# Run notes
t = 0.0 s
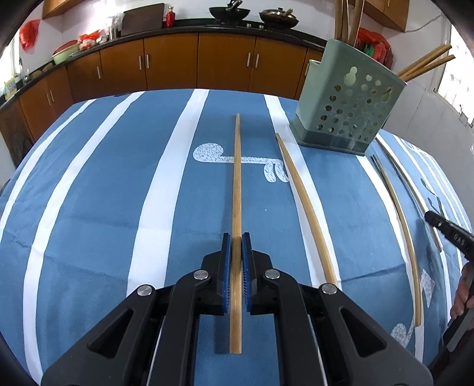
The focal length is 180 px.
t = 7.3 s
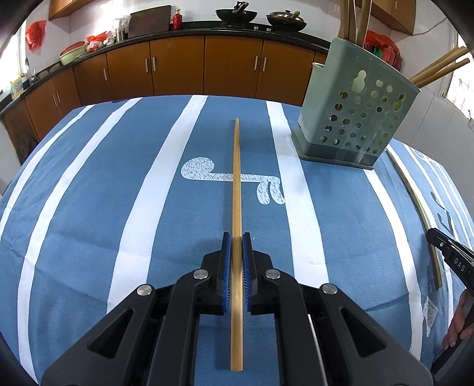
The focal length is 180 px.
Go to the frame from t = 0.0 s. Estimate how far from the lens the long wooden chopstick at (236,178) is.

164 millimetres.

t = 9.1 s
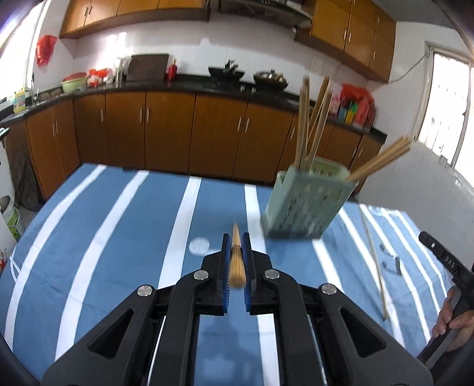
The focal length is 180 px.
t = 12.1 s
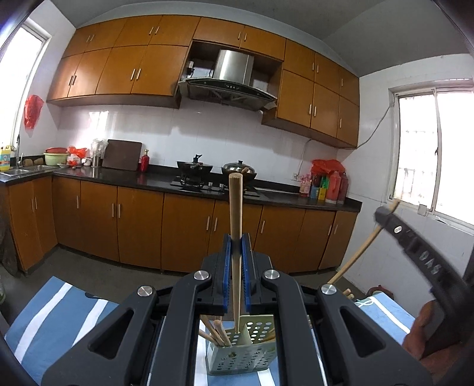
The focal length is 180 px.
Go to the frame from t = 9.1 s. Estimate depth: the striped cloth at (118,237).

244 millimetres.

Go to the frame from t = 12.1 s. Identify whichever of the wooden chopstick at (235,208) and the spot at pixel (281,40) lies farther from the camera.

The spot at pixel (281,40).

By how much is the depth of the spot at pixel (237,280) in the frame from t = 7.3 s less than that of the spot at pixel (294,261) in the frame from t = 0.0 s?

20 millimetres.

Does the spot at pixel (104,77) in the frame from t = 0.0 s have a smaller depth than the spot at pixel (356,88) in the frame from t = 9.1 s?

Yep.

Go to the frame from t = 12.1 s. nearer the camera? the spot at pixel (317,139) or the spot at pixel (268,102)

The spot at pixel (268,102).

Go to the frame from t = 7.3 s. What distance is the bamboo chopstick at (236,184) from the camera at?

159 millimetres.

